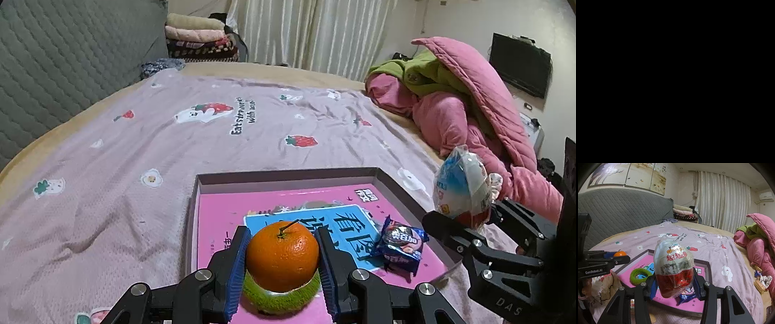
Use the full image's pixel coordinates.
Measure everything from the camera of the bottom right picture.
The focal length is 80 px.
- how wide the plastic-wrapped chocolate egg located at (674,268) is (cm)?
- Maybe 4.8 cm.
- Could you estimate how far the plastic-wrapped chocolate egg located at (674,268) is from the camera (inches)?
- About 3.0 in from the camera.
